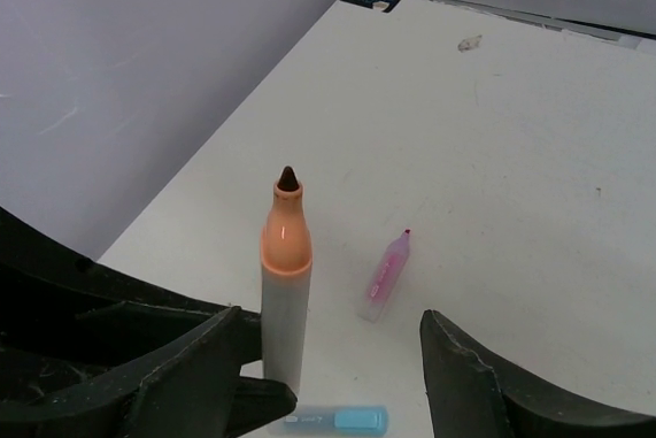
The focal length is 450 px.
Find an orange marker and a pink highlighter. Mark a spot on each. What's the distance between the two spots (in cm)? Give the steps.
Orange marker: at (285, 236), depth ≈ 11.6 cm
Pink highlighter: at (392, 263), depth ≈ 45.9 cm
Difference in the image plane ≈ 5.9 cm
Depth difference = 45.9 - 11.6 = 34.3 cm
Straight-line distance = √(difference in the image plane² + depth difference²) = √(5.9² + 34.3²) = 34.8 cm
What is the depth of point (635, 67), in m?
0.47
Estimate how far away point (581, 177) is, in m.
0.44
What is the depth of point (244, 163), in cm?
62.4
